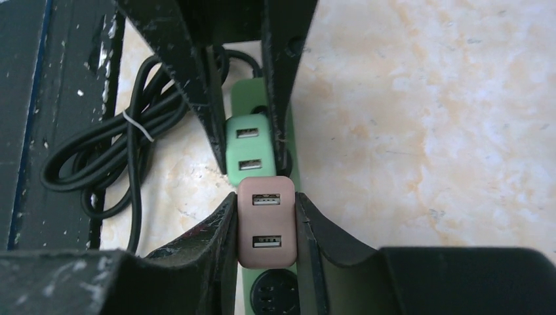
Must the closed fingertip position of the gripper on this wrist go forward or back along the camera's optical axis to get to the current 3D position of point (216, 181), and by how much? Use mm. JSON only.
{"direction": "forward", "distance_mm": 80}

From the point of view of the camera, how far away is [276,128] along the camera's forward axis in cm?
14.7

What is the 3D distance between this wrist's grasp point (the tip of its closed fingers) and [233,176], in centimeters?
2.3

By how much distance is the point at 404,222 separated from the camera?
22.0 centimetres

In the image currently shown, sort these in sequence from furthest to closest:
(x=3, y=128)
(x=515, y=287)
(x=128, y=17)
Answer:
(x=3, y=128) > (x=128, y=17) > (x=515, y=287)

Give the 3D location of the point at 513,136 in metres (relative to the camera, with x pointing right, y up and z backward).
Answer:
(0.192, 0.019, -0.228)

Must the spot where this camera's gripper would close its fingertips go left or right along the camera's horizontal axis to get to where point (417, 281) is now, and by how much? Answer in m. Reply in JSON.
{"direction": "right", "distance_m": 0.020}

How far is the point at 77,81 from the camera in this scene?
0.803ft

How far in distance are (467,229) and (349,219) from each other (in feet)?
0.301

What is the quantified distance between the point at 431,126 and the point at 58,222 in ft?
1.022

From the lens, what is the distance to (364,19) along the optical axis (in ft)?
0.817

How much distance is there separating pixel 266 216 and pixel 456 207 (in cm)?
18.3

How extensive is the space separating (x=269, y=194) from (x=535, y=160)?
233 mm

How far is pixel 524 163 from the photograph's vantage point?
0.736 feet

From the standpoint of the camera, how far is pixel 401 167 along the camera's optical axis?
227 mm

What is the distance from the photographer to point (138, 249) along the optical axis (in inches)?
8.74

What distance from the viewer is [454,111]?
0.764 ft

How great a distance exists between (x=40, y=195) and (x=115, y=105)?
0.308 feet

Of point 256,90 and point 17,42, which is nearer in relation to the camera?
point 256,90

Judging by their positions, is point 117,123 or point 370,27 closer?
point 117,123

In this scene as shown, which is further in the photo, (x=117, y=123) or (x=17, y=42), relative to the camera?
(x=17, y=42)

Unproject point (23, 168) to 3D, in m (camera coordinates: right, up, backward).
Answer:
(-0.210, -0.007, -0.231)

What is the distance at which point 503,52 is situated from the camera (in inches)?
9.46

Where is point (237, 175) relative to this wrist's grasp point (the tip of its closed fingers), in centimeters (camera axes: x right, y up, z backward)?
(-1.8, 1.2, -0.3)

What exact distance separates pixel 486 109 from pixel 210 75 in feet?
0.745

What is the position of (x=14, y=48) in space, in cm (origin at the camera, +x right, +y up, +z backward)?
(-23.3, 9.7, -24.7)

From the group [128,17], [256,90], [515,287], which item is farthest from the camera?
[256,90]
